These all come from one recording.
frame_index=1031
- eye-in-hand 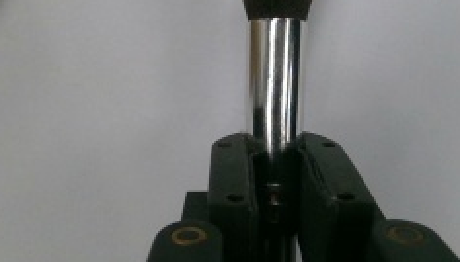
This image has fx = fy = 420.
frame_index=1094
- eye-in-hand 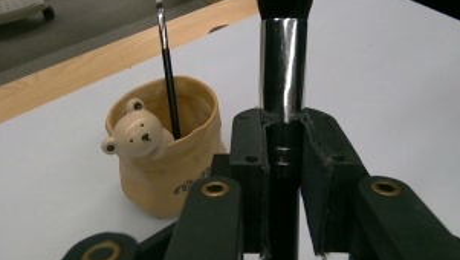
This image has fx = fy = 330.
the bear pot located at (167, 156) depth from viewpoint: 21 centimeters
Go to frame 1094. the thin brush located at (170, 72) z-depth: 25 centimeters
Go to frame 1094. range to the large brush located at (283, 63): 8 centimeters
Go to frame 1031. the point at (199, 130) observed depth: 13 centimeters
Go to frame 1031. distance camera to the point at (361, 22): 13 centimeters
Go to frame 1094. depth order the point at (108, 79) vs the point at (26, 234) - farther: the point at (108, 79)
